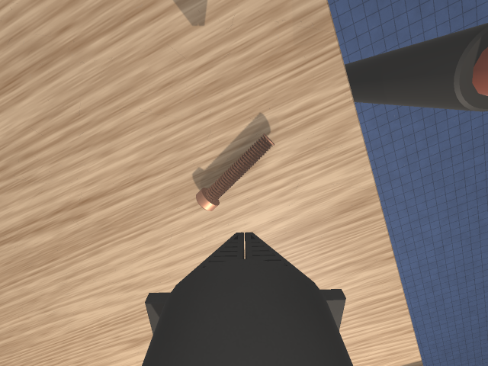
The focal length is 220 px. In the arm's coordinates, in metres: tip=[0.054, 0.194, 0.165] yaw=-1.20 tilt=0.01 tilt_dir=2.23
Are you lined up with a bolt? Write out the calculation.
Bolt: pixel (232, 174)
Where the gripper would land: (244, 172)
Error right in the picture ≈ -0.014 m
Error up in the picture ≈ 0.006 m
Picture right, in the arm's axes = (cos(yaw), sin(yaw)) = (cos(-1.20), sin(-1.20)) = (0.362, -0.932)
Picture up, in the arm's axes = (-sin(yaw), cos(yaw)) = (0.932, 0.362)
Move = error right · picture right + error up · picture up = -0.014 · (0.362, -0.932) + 0.006 · (0.932, 0.362) = (0.001, 0.015) m
New position = tip + move = (0.054, 0.194) + (0.001, 0.015) = (0.055, 0.209) m
Length of the move = √(0.001² + 0.015²) = 0.015 m
Lined up (within 0.02 m)? 0.015 < 0.02, so yes
